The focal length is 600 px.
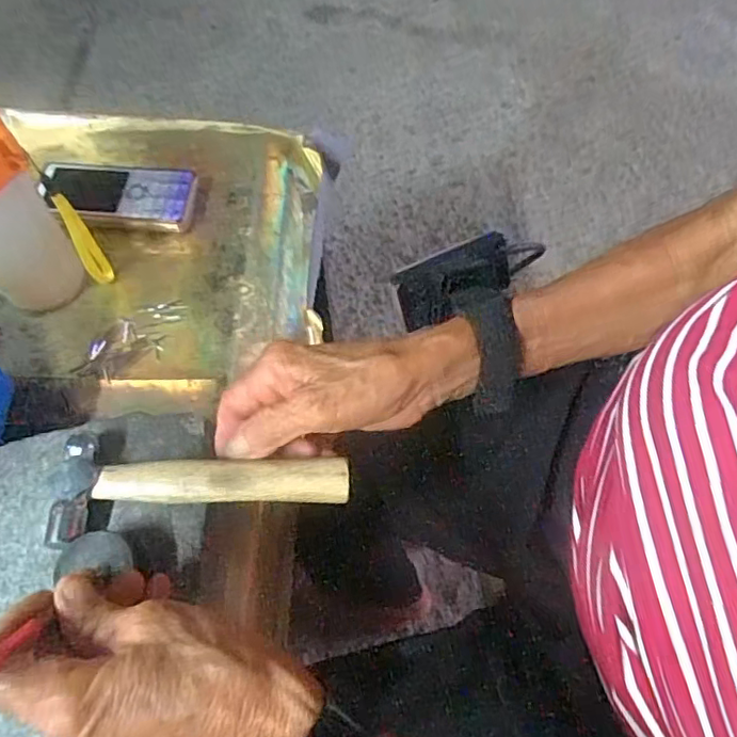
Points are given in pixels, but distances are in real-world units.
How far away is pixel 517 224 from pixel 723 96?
56.2 centimetres

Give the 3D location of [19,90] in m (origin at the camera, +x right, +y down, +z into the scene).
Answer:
(-0.794, -0.623, 1.457)

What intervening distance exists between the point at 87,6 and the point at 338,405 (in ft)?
5.230

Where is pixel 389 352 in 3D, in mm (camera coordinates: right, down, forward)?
(10, -6, 299)

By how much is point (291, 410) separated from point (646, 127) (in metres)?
1.332

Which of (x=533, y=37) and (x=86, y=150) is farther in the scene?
(x=533, y=37)

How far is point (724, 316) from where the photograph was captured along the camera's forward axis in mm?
259

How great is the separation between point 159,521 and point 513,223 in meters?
1.084

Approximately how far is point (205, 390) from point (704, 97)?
1.407 metres

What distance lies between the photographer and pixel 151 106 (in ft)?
4.630

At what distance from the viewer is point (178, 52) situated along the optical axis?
4.969 ft

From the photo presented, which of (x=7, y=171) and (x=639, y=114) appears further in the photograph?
(x=639, y=114)

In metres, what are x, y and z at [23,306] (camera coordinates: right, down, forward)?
(-0.249, -0.043, 0.444)

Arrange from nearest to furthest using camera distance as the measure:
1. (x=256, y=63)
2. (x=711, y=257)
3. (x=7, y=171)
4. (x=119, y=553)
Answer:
(x=119, y=553)
(x=711, y=257)
(x=7, y=171)
(x=256, y=63)

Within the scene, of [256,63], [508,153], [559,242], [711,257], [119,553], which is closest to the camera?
[119,553]

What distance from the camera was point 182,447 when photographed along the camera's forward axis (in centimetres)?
32.9

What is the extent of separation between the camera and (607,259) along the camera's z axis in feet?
1.092

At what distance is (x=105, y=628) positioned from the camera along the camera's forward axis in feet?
0.723

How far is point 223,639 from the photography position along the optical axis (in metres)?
0.211

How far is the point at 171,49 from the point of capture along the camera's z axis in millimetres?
1520

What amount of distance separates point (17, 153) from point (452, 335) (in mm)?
272

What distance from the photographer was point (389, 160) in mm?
1315
